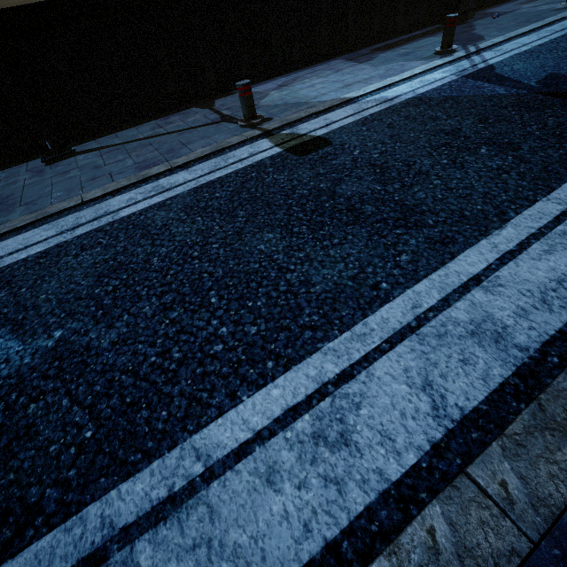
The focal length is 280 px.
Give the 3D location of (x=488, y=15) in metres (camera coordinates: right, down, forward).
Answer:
(6.23, -8.14, 8.61)

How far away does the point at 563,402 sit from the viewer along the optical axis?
1.31m

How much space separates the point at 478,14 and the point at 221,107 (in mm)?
9401

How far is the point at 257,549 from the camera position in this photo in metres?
1.16

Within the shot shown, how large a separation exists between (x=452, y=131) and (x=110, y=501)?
465 cm

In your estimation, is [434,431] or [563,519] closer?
[563,519]

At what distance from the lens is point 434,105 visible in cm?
418

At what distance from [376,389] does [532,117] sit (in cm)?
408

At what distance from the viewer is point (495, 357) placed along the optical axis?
1.55 metres

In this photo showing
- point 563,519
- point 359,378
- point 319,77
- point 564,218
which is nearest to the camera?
point 563,519

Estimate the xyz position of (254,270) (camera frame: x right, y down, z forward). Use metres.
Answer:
(-0.23, -0.10, 2.30)

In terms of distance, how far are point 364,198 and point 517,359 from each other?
1.83 meters

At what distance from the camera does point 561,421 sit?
1266 millimetres

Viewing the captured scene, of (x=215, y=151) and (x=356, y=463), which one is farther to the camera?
(x=215, y=151)

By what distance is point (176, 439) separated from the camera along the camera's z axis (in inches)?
58.6

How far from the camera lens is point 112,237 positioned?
3006 mm

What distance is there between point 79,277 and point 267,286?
1.81 m

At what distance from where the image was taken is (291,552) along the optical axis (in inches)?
45.1

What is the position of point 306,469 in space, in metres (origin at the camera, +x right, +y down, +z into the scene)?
(0.10, 0.86, 1.31)

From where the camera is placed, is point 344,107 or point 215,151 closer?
point 215,151

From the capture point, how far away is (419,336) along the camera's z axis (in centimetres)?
168

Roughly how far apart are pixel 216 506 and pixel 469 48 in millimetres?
8909

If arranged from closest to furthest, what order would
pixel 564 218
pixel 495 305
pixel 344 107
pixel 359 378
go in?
pixel 359 378 → pixel 495 305 → pixel 564 218 → pixel 344 107
